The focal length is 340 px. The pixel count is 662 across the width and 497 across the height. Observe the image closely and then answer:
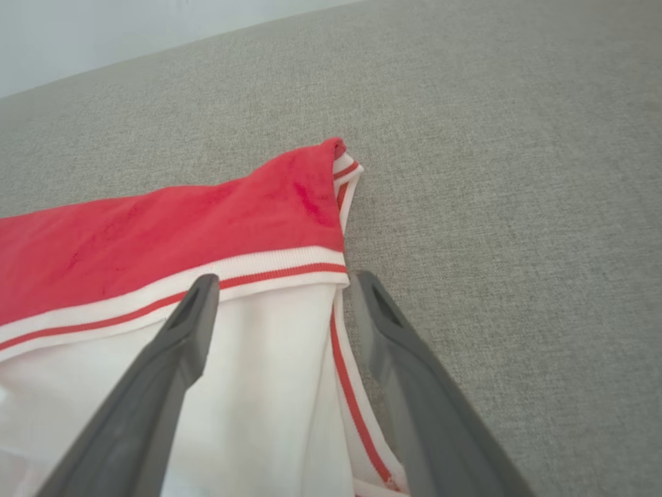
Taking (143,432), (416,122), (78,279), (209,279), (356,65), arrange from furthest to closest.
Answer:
(356,65) > (416,122) > (78,279) > (209,279) > (143,432)

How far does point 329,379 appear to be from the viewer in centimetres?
12.9

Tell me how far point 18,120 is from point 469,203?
393 mm

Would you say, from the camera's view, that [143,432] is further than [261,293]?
No

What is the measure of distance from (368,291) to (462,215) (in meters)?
0.090

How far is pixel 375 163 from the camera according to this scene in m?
0.192

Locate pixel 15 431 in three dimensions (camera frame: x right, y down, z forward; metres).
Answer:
(-0.133, 0.077, 0.122)

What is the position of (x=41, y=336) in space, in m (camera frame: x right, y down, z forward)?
(-0.137, 0.041, 0.144)

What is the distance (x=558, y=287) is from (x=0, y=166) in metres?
0.380

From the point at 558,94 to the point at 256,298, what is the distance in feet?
0.676

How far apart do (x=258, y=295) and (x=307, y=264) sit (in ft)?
0.085

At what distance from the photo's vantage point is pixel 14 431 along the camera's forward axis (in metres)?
0.121

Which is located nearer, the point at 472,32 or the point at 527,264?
the point at 527,264

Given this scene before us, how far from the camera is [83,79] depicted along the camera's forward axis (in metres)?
0.328

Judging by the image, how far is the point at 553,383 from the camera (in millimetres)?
128

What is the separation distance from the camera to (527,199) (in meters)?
0.170

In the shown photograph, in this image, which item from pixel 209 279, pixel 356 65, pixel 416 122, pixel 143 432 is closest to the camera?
pixel 143 432

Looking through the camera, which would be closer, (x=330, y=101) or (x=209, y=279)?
(x=209, y=279)

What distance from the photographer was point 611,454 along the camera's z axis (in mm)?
115

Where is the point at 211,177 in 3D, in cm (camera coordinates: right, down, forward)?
(-7.1, -4.3, 20.0)

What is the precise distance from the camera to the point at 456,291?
0.148 metres

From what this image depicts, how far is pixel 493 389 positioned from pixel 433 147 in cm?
12.6

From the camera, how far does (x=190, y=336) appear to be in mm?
80
